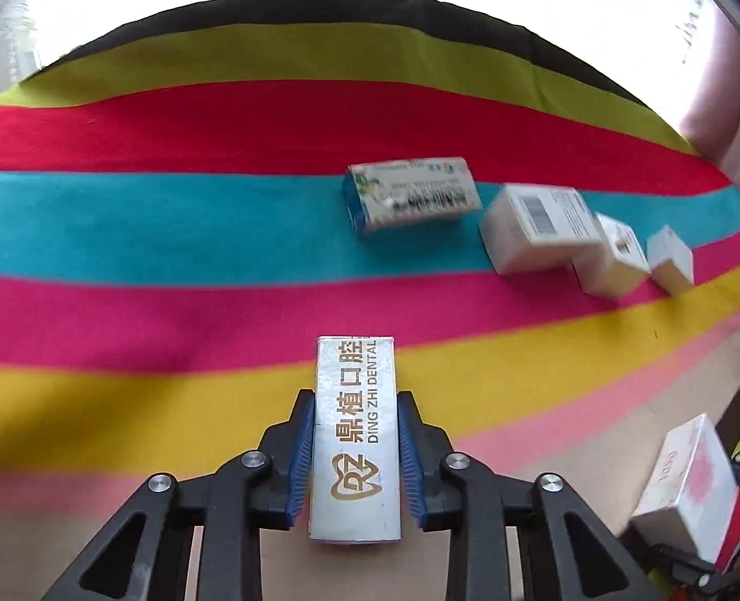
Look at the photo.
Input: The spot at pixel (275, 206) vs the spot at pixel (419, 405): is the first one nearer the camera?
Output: No
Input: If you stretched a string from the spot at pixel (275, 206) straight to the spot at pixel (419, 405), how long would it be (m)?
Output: Approximately 0.108 meters
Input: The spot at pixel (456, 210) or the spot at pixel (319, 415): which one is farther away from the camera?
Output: The spot at pixel (456, 210)
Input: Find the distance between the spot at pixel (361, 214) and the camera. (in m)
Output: Approximately 0.144 meters
